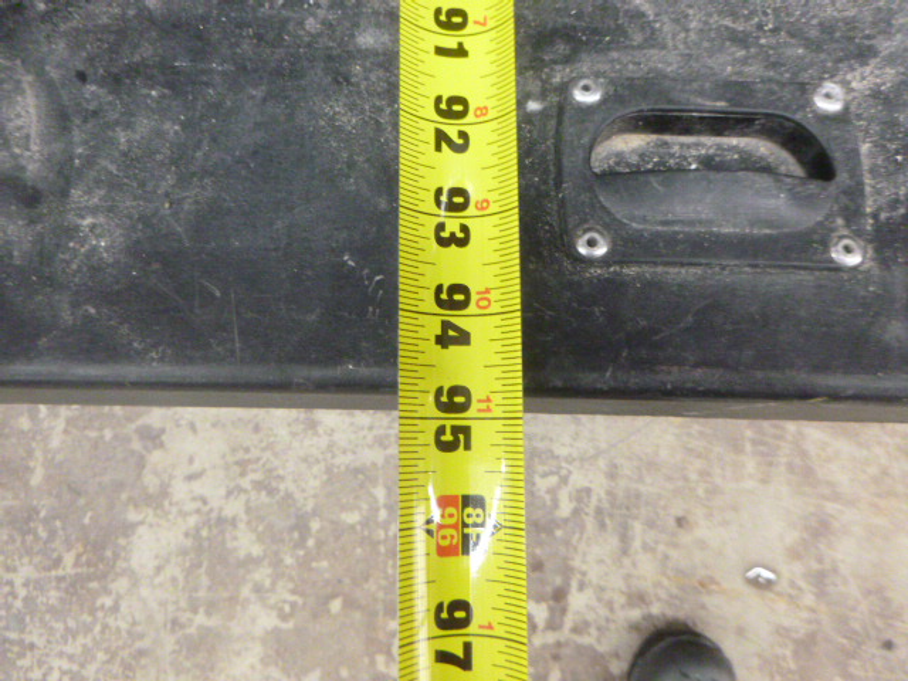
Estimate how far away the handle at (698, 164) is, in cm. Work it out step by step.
Edge pixels: (589, 164), (835, 175)
Real size ≈ 7.0 cm
Size in the image = sqrt((835 - 589)^2 + (175 - 164)^2) = 246 px
Focal length ≈ 660 px
Depth = focal length * real size / size in the image = 660 * 7.0 / 246 = 18.8 cm
